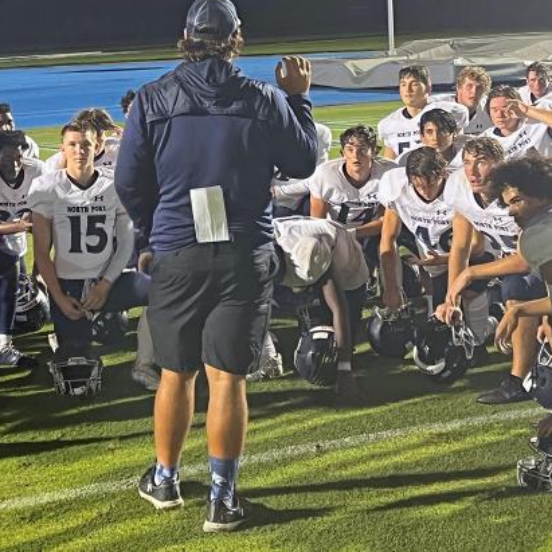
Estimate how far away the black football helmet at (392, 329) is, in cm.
778.9
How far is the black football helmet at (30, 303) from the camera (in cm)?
882.8
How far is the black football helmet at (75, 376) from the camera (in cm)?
745.3
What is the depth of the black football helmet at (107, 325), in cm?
875.8
